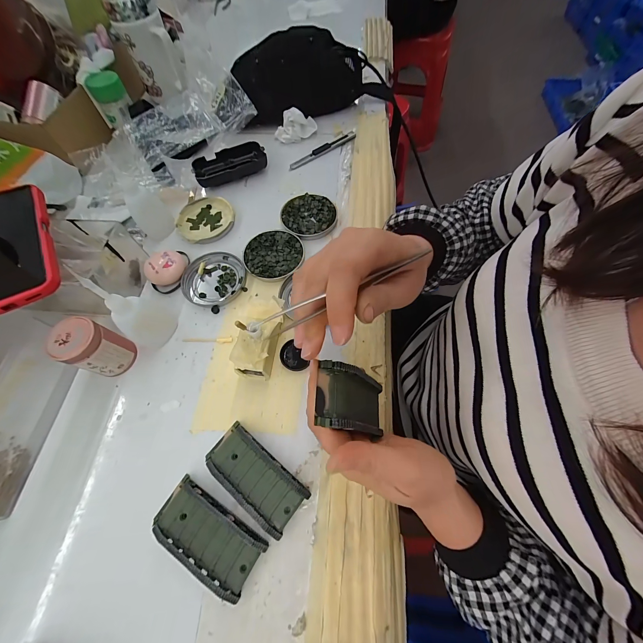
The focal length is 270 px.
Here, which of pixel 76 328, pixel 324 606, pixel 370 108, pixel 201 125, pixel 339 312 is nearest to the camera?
pixel 339 312

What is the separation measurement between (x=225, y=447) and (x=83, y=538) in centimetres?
14.2

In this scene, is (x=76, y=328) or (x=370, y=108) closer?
(x=76, y=328)

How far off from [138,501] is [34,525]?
9.3 cm

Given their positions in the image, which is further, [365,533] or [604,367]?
[365,533]

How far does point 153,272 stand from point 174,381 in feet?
0.45

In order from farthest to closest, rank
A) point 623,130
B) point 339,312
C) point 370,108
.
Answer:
point 370,108
point 623,130
point 339,312

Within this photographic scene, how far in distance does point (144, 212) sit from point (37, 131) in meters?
0.21

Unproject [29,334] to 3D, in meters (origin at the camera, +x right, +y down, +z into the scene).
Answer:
(-0.345, 0.015, 0.321)

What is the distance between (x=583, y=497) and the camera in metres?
0.15

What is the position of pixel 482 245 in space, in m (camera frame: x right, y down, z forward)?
(0.190, -0.090, 0.319)

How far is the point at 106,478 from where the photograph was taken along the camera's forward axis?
262mm

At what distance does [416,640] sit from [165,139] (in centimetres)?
75.7

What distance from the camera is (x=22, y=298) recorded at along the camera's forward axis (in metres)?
0.25

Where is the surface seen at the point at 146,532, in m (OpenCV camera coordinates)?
(-0.155, 0.188, 0.242)

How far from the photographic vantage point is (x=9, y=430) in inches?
11.02

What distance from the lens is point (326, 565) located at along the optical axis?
0.733 feet

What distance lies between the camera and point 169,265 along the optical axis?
33.8 centimetres

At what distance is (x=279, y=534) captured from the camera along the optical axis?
0.23 meters

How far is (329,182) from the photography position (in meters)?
0.43

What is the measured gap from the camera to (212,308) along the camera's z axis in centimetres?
32.8

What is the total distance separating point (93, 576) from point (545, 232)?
0.46 metres

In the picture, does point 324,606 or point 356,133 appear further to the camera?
point 356,133
